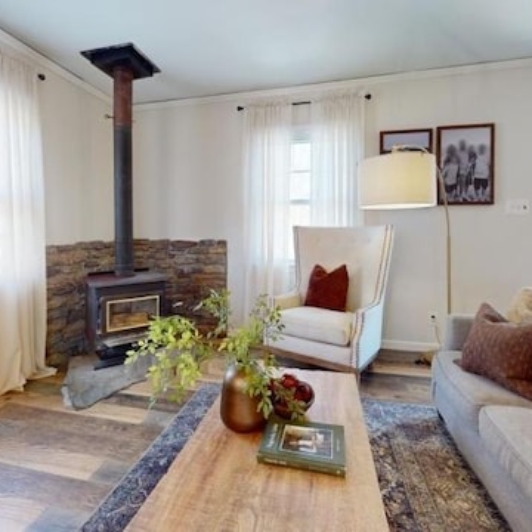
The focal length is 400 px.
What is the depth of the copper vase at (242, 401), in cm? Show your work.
Edge pixels: (231, 366), (252, 432)
Actual span ~ 22.7 cm
Span in pixels = sqrt((252 - 231)**2 + (432 - 366)**2) = 69 px
Depth = focal length * actual span / span in pixels = 400 * 22.7 / 69 = 131.6 cm
